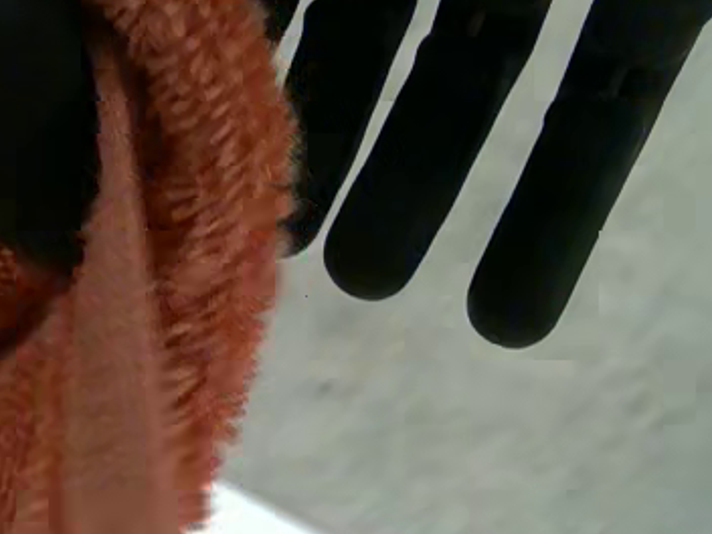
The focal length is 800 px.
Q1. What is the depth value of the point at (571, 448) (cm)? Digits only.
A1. 61.6

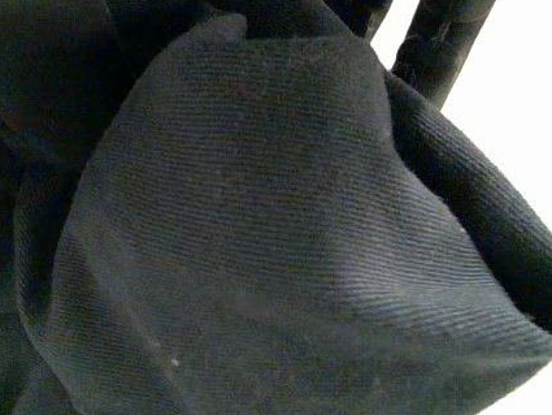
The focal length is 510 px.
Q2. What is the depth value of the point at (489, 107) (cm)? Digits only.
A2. 61.2

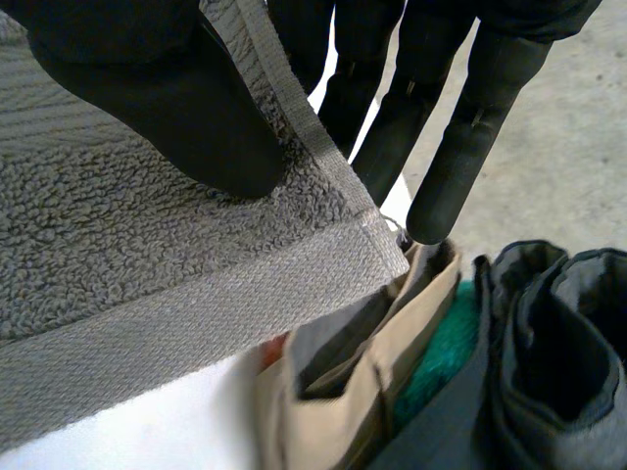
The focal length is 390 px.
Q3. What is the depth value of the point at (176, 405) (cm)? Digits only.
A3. 18.4

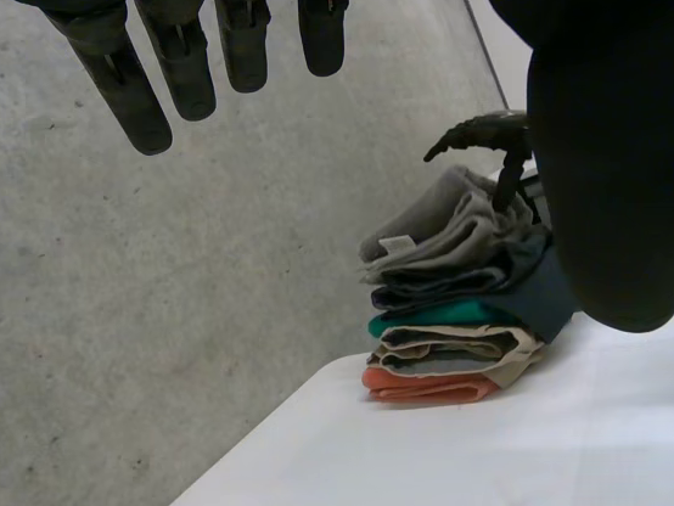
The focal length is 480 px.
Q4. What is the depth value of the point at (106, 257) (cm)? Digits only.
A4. 70.3

